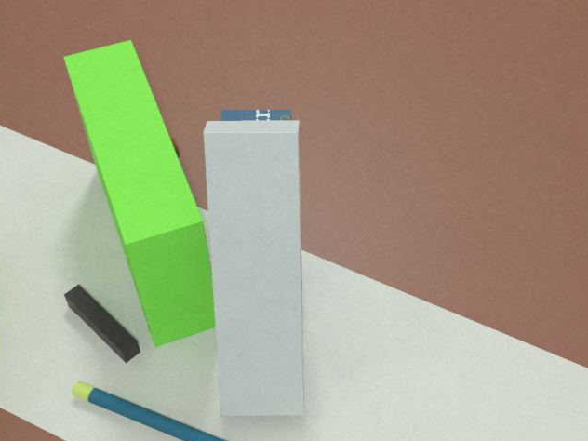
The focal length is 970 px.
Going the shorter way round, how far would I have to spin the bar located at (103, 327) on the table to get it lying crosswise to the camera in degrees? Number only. 46
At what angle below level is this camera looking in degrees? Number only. 52
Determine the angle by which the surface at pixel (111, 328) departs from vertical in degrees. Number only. 90
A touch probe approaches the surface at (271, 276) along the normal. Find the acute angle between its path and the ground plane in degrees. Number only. 28
